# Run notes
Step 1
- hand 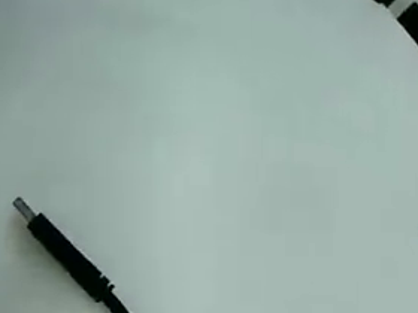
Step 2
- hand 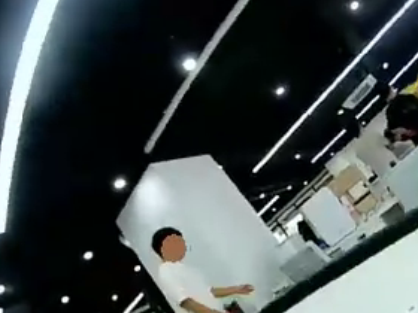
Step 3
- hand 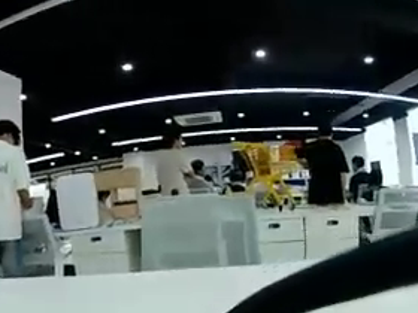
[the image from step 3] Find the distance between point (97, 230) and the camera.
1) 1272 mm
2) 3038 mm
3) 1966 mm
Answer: 3
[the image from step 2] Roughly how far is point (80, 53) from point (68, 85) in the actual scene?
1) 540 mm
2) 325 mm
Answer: 2
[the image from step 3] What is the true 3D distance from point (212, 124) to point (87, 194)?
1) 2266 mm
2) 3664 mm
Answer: 2
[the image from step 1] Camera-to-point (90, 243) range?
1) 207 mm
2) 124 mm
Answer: 2
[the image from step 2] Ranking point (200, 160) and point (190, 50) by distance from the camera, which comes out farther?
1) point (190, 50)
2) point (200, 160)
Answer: 2
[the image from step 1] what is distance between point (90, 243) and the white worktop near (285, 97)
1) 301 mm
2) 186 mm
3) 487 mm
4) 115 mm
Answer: 2
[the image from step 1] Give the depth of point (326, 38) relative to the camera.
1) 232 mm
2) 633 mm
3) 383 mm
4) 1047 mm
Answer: 3
